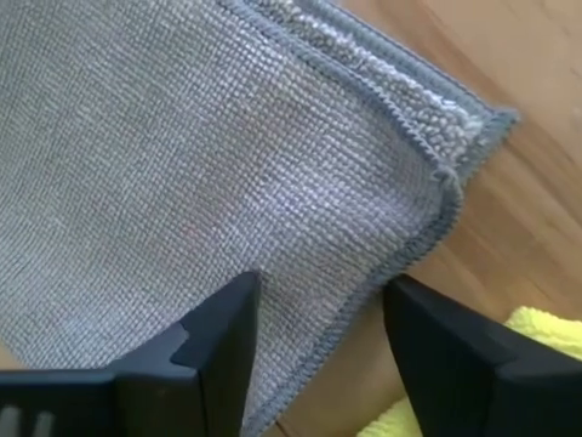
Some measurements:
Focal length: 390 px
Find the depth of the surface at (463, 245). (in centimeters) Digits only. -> 9.7
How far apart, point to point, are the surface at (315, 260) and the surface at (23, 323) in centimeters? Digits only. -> 10.8
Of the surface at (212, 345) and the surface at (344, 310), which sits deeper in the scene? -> surface at (344, 310)
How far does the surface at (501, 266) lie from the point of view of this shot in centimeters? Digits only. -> 9.5
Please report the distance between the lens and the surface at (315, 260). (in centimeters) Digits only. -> 10.2
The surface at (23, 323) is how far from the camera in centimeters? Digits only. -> 13.4
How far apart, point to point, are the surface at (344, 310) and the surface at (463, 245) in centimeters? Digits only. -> 3.4
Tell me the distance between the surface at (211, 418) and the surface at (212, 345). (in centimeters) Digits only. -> 1.1
